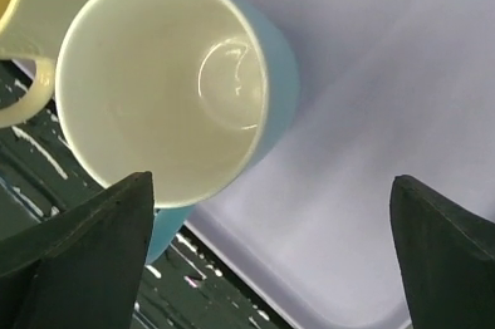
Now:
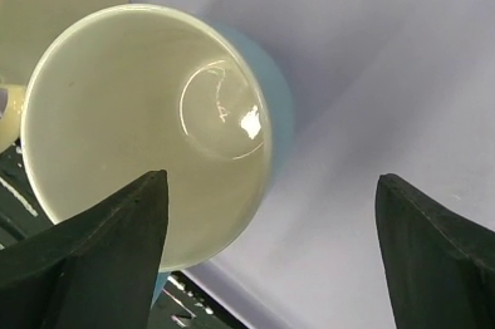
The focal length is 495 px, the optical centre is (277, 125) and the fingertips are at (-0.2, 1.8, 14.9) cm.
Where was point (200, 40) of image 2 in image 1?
[219, 12]
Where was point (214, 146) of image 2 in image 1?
[226, 115]
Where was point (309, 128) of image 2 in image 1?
[313, 103]
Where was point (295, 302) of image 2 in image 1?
[298, 266]
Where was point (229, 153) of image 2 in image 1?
[239, 123]
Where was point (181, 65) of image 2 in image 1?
[201, 38]
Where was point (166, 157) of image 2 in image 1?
[183, 125]
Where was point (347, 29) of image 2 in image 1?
[354, 10]
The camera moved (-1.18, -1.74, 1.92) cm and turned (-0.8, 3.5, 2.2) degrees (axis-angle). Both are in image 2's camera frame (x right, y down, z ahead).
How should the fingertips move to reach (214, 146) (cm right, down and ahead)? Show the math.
Match in image 1: (226, 115)
Lens distortion: small
Without the rotation = (226, 115) rotated by (0.8, -3.5, -2.2) degrees = (195, 111)
Disparity in y = 111 − 146 = -35 px
Pixels from centre = 111 − 125 = -14 px
Depth = (focal length × move down − pixels from centre × move ahead) ÷ disparity = (495 × (-1.74) − (-14) × 1.92) ÷ (-35) = (-861.3 − (-26.88)) ÷ (-35) = -834.42 ÷ (-35) = 23.8 cm
Right of the camera = (x − centre x) × depth ÷ focal length = (214 − 277) × 23.8 ÷ 495 = -3.0 cm
Down from the camera = (y − centre y) × depth ÷ focal length = (146 − 125) × 23.8 ÷ 495 = 1.0 cm
From the fingertips = (right, down, depth) − fingertips = (-3.0, 1.0, 23.8) − (-0.2, 1.8, 14.9) = (-2.8, -0.8, 8.9) cm
If I closed now, would that point be between the fingertips? no
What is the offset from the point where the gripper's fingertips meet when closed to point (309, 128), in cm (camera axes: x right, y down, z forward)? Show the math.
Match in image 1: (313, 103)
Lens distortion: small
Without the rotation = (313, 103) rotated by (0.8, -3.5, -2.2) degrees = (282, 95)
Disparity in y = 95 − 128 = -33 px
Pixels from centre = 95 − 125 = -30 px
Depth = (focal length × move down − pixels from centre × move ahead) ÷ disparity = (495 × (-1.74) − (-30) × 1.92) ÷ (-33) = (-861.3 − (-57.6)) ÷ (-33) = -803.7 ÷ (-33) = 24.4 cm
Right of the camera = (x − centre x) × depth ÷ focal length = (309 − 277) × 24.4 ÷ 495 = 1.6 cm
Down from the camera = (y − centre y) × depth ÷ focal length = (128 − 125) × 24.4 ÷ 495 = 0.1 cm
From the fingertips = (right, down, depth) − fingertips = (1.6, 0.1, 24.4) − (-0.2, 1.8, 14.9) = (1.8, -1.7, 9.5) cm
If I closed now, would that point be between the fingertips? no
